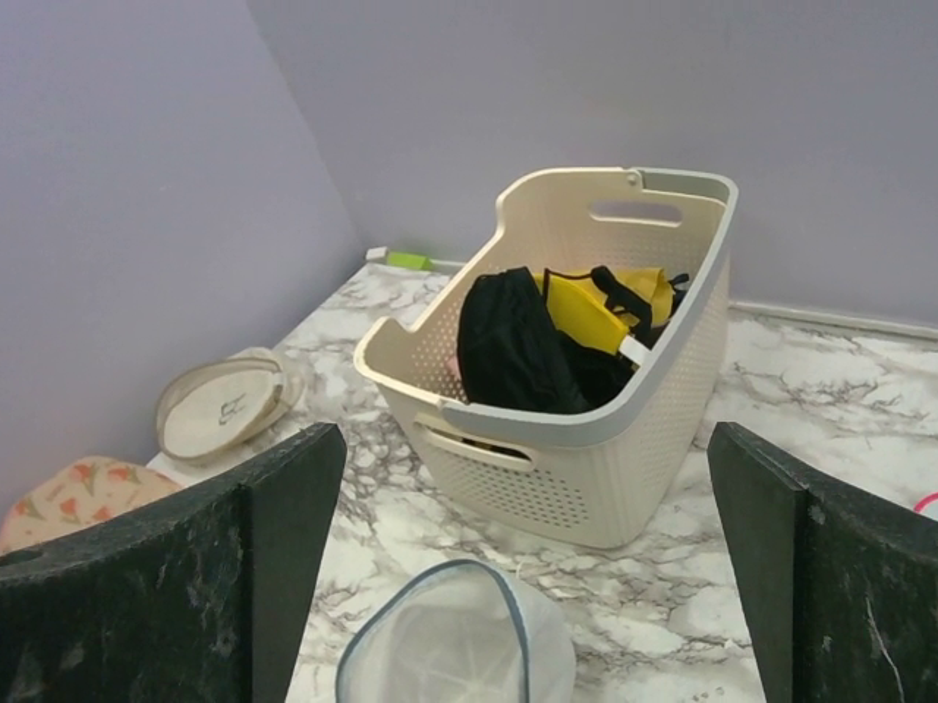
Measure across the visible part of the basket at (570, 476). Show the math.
True size ≈ 40.1 cm
Edges: (478, 511), (613, 169)
Size in the image = √((613 − 478)² + (511 − 169)²) = 368 px
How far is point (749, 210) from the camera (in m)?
0.724
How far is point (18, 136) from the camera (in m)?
0.667
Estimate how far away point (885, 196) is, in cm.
64.3
